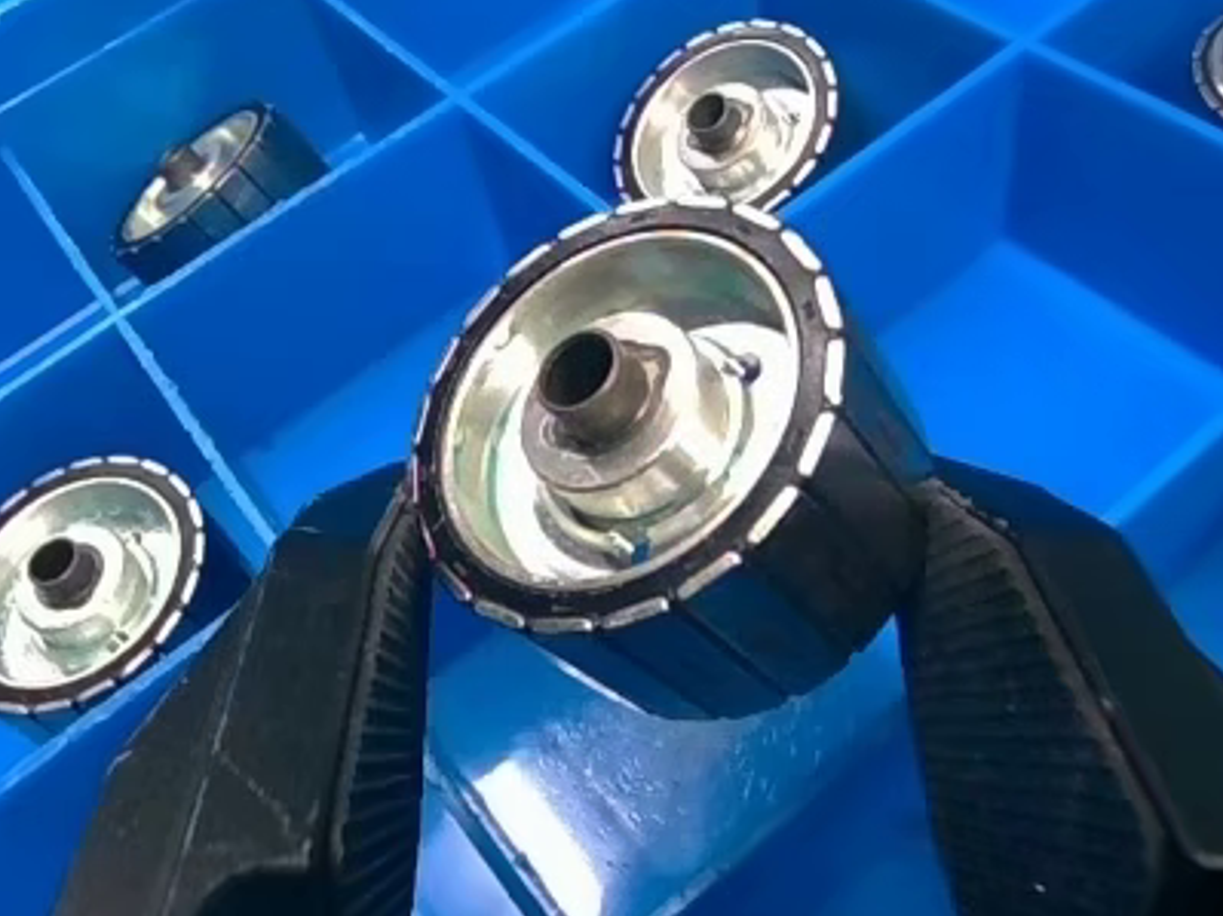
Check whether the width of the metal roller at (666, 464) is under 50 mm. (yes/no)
yes
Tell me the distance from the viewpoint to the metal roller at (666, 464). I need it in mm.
80
